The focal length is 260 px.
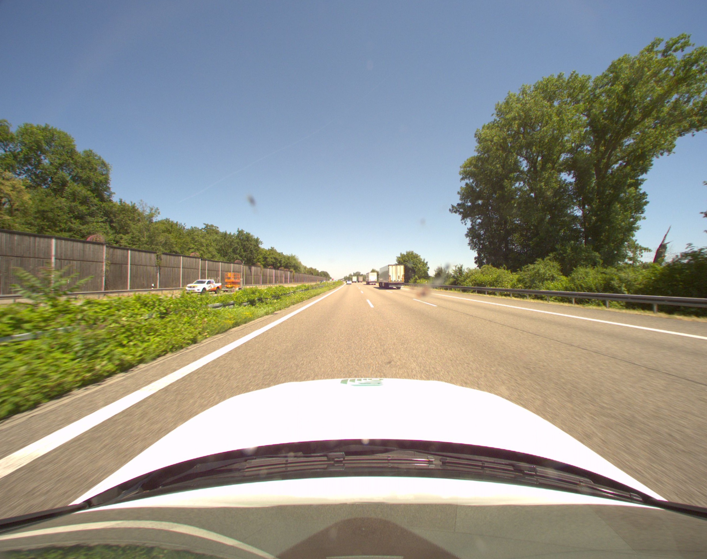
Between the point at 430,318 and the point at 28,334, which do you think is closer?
the point at 28,334

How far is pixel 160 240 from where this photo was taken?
132 ft

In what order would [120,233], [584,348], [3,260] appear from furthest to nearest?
[120,233]
[3,260]
[584,348]

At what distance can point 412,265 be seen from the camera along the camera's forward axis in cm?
6842

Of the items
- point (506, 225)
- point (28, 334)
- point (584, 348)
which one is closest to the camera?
point (28, 334)

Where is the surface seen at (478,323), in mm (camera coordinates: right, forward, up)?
(4061, 8977, -1512)

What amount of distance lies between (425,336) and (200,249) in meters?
55.5

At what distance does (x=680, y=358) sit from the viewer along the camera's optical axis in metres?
4.85

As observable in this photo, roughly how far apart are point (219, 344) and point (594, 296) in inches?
662

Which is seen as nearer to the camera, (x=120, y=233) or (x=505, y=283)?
(x=505, y=283)

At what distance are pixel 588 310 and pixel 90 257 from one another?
3802 cm

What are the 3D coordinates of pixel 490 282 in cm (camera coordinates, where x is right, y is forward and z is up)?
(1322, 2647, -41)

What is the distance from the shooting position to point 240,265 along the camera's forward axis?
57781 mm

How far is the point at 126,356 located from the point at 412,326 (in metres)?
6.95

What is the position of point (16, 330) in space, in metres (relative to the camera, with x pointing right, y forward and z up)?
(-5.41, 4.19, -0.82)

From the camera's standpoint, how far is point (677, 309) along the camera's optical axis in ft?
40.5

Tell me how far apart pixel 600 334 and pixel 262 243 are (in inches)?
2883

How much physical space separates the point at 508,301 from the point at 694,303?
786 cm

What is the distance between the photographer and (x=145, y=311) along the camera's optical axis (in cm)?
664

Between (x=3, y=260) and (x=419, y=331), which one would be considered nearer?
(x=419, y=331)

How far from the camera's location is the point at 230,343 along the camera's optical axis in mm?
6490

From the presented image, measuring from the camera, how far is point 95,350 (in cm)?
440

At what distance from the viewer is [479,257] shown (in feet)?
204
